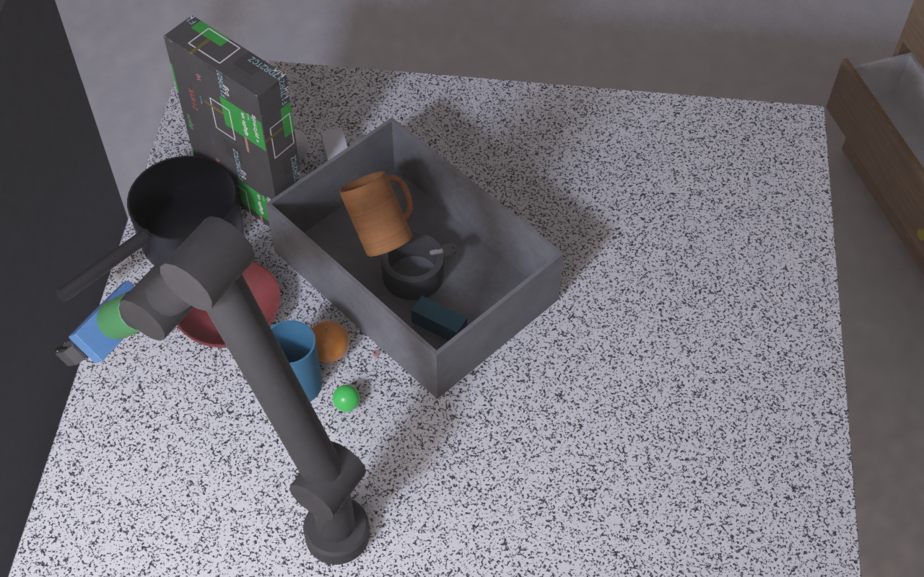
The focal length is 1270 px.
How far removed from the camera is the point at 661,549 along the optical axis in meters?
1.734

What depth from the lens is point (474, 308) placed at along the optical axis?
77.25 inches

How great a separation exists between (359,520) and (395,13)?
183.5 cm

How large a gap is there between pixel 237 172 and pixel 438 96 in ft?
1.372

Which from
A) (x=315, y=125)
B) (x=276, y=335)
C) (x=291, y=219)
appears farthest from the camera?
(x=315, y=125)

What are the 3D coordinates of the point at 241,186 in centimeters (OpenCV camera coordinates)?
(-35.2, -16.3, 202.4)

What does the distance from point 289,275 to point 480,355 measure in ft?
1.123

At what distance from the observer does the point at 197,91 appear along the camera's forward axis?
190.4 cm

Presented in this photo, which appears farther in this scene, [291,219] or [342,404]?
[291,219]

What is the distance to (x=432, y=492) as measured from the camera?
1782 millimetres

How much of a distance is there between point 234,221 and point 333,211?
0.561 ft

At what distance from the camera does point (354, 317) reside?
1.930 m

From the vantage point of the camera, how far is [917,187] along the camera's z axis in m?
2.530

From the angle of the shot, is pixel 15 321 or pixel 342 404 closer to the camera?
pixel 342 404

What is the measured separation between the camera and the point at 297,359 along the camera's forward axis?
1.893 m

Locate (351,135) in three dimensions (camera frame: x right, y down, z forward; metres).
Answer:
(-0.190, -0.262, 2.173)

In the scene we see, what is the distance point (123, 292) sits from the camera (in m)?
1.643
